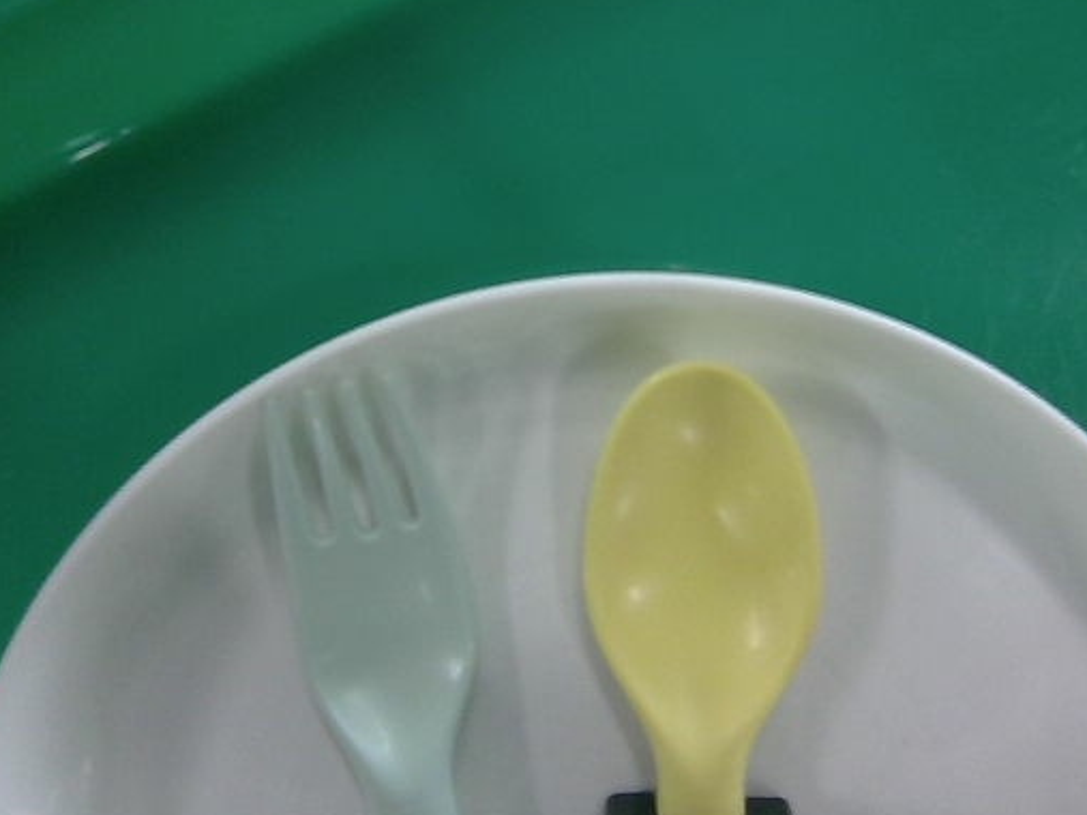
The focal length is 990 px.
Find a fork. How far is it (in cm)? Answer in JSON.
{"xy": [371, 593], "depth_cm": 15.2}
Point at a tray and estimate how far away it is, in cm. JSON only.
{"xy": [586, 78], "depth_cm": 15.8}
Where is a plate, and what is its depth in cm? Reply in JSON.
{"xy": [1060, 657], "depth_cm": 15.2}
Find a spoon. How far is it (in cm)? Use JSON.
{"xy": [706, 552], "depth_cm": 14.7}
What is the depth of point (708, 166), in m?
0.158
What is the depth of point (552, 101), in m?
0.158
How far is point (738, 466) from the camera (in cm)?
14.8
